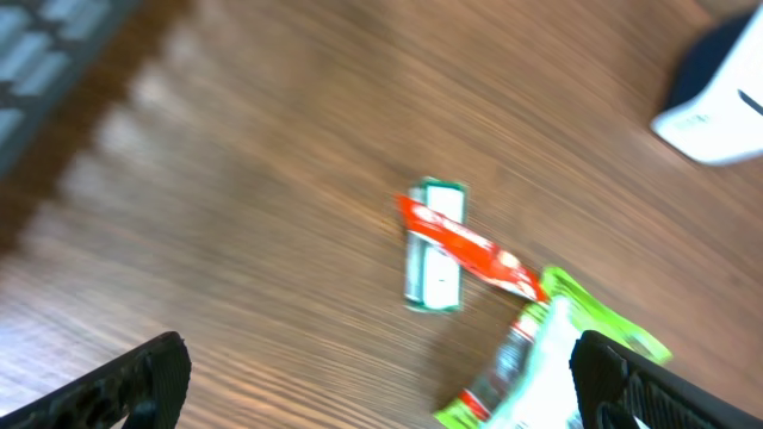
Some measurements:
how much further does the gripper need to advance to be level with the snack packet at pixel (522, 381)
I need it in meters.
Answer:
Roughly 0.13 m.
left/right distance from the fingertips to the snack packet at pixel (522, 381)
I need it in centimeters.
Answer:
Right 10 cm.
